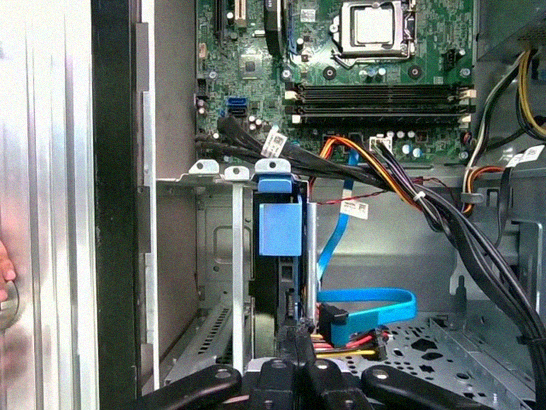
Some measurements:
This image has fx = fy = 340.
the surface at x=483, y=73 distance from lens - 30.1 centimetres
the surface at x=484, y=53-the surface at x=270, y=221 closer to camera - the surface at x=270, y=221
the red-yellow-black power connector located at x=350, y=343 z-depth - 17.1 centimetres
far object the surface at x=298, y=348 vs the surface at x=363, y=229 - the surface at x=363, y=229
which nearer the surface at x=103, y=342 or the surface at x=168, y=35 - the surface at x=103, y=342
